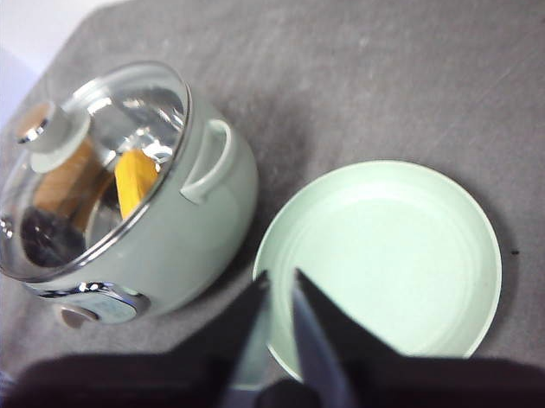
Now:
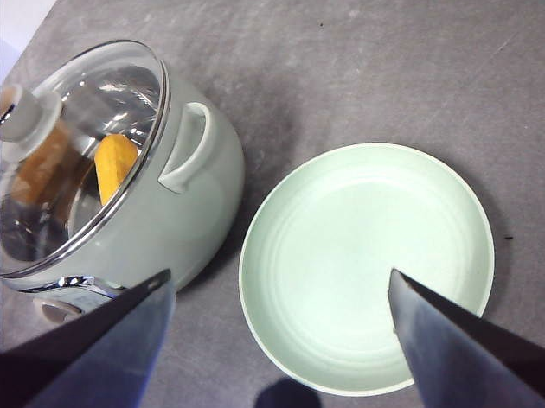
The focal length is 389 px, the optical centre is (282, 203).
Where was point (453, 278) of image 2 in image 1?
[462, 290]
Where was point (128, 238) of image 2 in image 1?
[149, 245]
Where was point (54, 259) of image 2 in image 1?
[76, 266]
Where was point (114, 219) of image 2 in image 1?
[136, 230]
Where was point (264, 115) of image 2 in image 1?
[277, 134]
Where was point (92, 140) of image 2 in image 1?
[113, 154]
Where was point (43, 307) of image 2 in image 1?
[63, 312]
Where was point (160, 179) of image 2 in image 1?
[182, 191]
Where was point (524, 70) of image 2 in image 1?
[527, 95]
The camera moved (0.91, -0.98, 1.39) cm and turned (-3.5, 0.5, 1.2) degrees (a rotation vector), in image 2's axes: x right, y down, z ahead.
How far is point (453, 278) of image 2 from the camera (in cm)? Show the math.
In image 1: (462, 290)
Lens distortion: small
Corrected for the turn = (462, 290) rotated by (3.5, -0.5, -1.2) degrees = (457, 261)
Parallax in y = 261 − 278 = -17 px
Pixels from centre = 261 − 203 = 58 px
Depth = (focal length × move down − pixels from centre × move ahead) ÷ parallax = (389 × (-0.98) − 58 × 1.39) ÷ (-17) = (-381.22 − 80.62) ÷ (-17) = -461.84 ÷ (-17) = 27.2 cm
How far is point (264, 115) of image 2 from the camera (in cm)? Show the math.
In image 1: (277, 134)
Lens distortion: small
Corrected for the turn = (277, 134) rotated by (3.5, -0.5, -1.2) degrees = (272, 109)
Parallax in x = 272 − 264 = 8 px, too small to triangulate
Depth ≈ 45.2 cm
